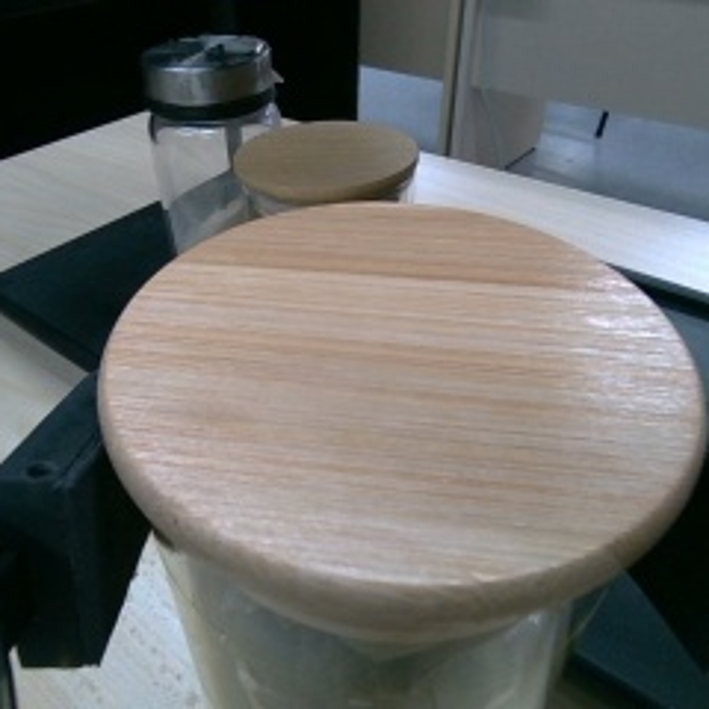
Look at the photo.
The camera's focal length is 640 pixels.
The width of the wooden lid at pixel <403, 400> is 6 centimetres.
Seen from the camera, the wooden lid at pixel <403, 400> lies at a depth of 7 centimetres.
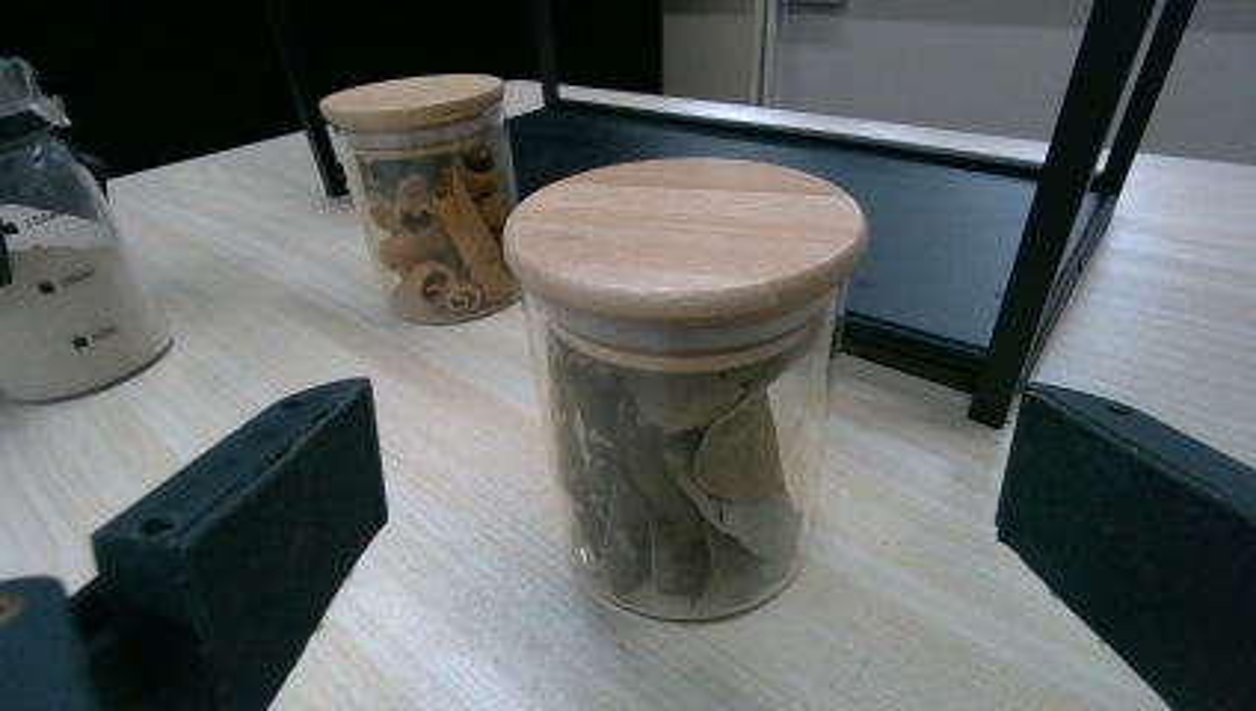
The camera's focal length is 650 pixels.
The width of the bay-leaf jar at pixel <682, 389> is 6 centimetres.
Seen from the camera, the bay-leaf jar at pixel <682, 389> lies at a depth of 11 centimetres.
